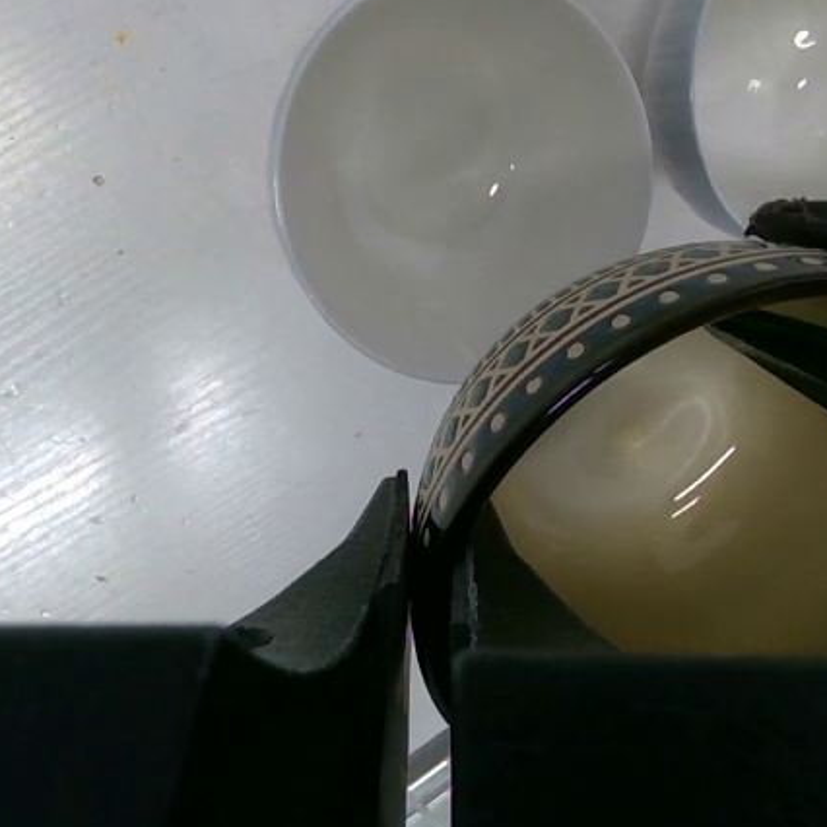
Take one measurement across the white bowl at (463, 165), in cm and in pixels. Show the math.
Real span ≈ 11.3 cm
Opposite edges: (295, 271), (609, 42)
Apparent span = sqrt((609 - 295)^2 + (271 - 42)^2) = 389 px
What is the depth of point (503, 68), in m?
0.244
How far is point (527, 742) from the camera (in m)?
0.031
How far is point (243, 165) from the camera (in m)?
0.251
